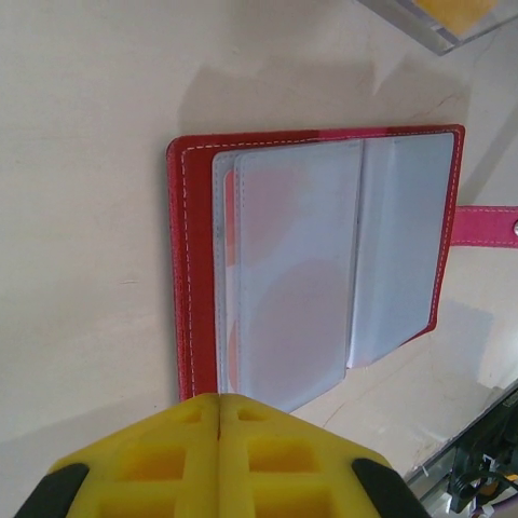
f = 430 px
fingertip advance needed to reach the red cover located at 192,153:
4.0 centimetres
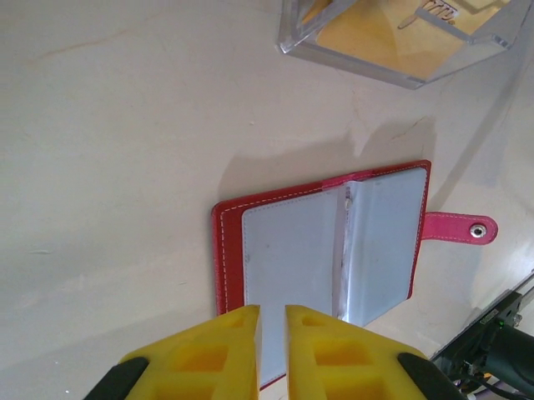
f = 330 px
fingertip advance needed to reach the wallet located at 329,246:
6.9 centimetres
